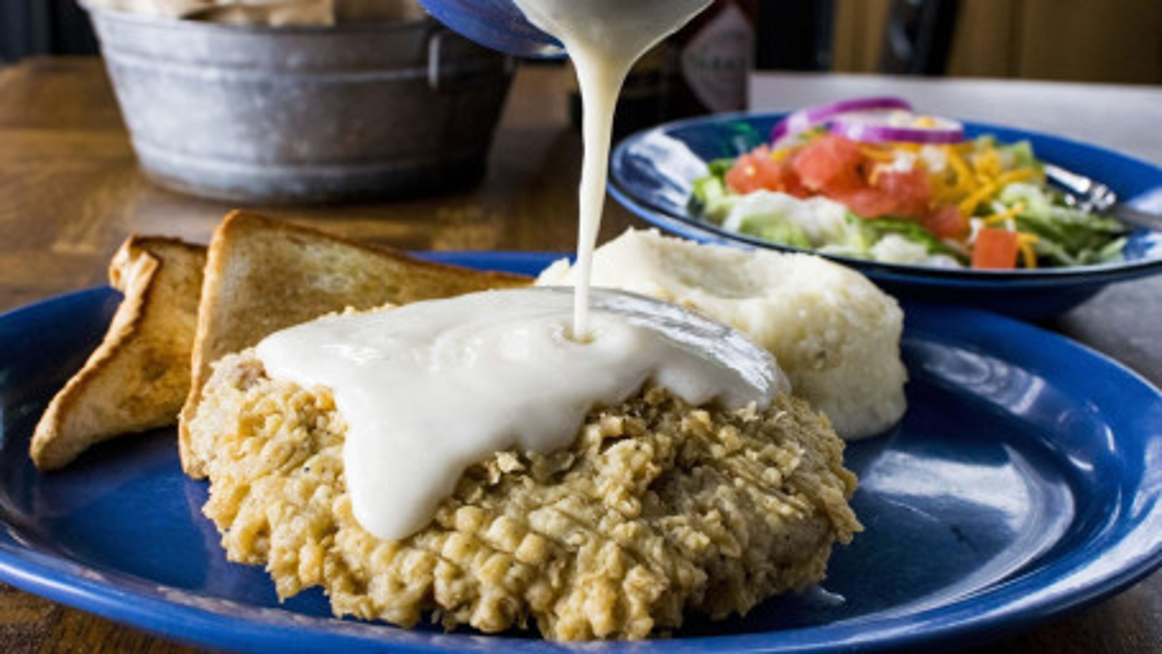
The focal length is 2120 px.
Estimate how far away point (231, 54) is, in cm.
79.2
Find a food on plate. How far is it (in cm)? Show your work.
Position in the image: (535, 514)
Opposite edges: (208, 504), (856, 524)
Size in pixels = √((856 − 208)² + (524 − 504)²) = 648 px
Actual size ≈ 15.1 cm
Depth = focal length × actual size ÷ size in pixels = 2120 × 15.1 ÷ 648 = 49.4 cm
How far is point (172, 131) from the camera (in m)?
0.833
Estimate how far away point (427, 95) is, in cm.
82.7
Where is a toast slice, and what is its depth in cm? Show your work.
Position in the image: (300, 289)
Opposite edges: (197, 320), (529, 279)
Size in pixels = √((529 − 197)² + (320 − 279)²) = 335 px
Actual size ≈ 9.9 cm
Depth = focal length × actual size ÷ size in pixels = 2120 × 9.9 ÷ 335 = 62.7 cm
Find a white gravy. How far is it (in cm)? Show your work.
Position in the image: (494, 381)
Opposite edges: (274, 376), (764, 351)
Size in pixels = √((764 − 274)² + (376 − 351)²) = 491 px
Actual size ≈ 11.9 cm
Depth = focal length × actual size ÷ size in pixels = 2120 × 11.9 ÷ 491 = 51.4 cm
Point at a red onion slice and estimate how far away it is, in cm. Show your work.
Position in the image: (831, 113)
Opposite edges: (772, 131), (905, 100)
Size in pixels = √((905 − 772)² + (131 − 100)²) = 137 px
Actual size ≈ 5.6 cm
Depth = focal length × actual size ÷ size in pixels = 2120 × 5.6 ÷ 137 = 86.7 cm
